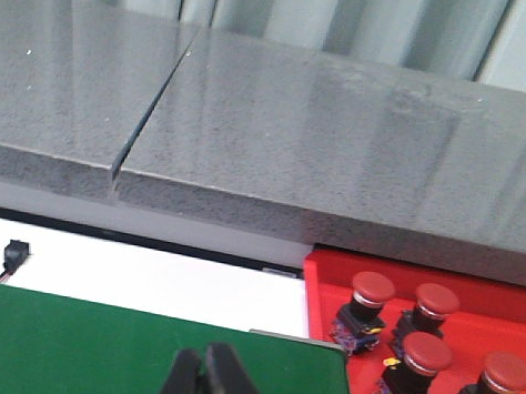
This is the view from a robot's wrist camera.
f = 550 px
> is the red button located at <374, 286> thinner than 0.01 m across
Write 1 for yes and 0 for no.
0
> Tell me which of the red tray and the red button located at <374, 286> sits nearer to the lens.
the red button
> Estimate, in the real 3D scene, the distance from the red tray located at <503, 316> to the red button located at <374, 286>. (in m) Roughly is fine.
0.21 m
